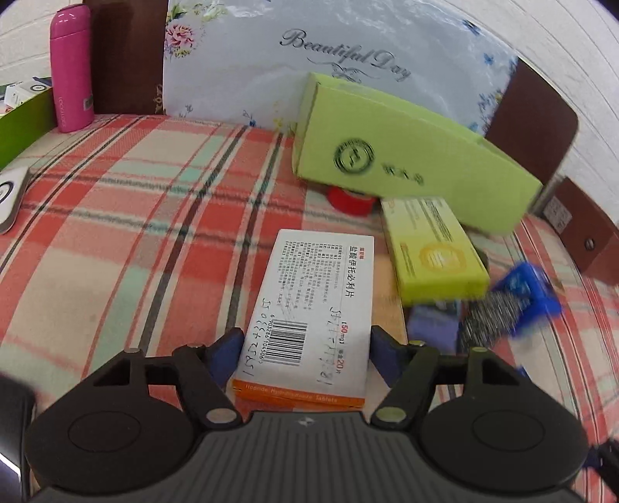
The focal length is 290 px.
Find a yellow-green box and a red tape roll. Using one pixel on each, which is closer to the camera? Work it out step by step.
Yellow-green box: pixel (433, 248), depth: about 20.2 cm
Red tape roll: pixel (350, 199), depth: about 26.0 cm
Compare the depths: 20.2 < 26.0
Closer: yellow-green box
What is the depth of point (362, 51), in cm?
28.6
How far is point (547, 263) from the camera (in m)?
0.330
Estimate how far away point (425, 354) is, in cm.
9.1
